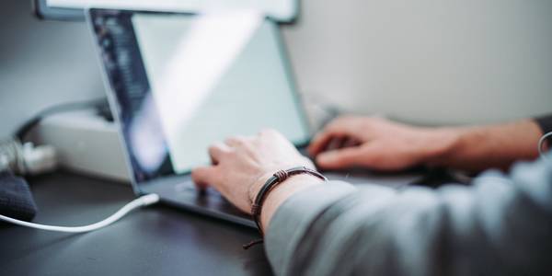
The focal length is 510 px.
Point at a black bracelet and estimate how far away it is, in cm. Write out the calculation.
Pixel: (270, 188)
Edge pixels: (244, 248), (299, 166)
Span in pixels = sqrt((299 - 244)^2 + (248 - 166)^2) = 99 px
True span: about 7.9 cm
Distance from the camera = focal length * true span / span in pixels = 510 * 7.9 / 99 = 40.7 cm
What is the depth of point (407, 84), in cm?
74.4
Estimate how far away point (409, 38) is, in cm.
72.8
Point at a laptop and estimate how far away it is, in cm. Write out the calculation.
Pixel: (194, 94)
Edge pixels: (87, 15), (360, 180)
Span in pixels = sqrt((360 - 87)^2 + (180 - 15)^2) = 319 px
True span: about 36.3 cm
Distance from the camera = focal length * true span / span in pixels = 510 * 36.3 / 319 = 58.0 cm
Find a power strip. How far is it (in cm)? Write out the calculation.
Pixel: (85, 143)
Edge pixels: (41, 121), (128, 171)
Span in pixels = sqrt((128 - 41)^2 + (171 - 121)^2) = 100 px
True span: about 11.7 cm
Distance from the camera = focal length * true span / span in pixels = 510 * 11.7 / 100 = 59.7 cm
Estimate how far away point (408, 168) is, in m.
0.582
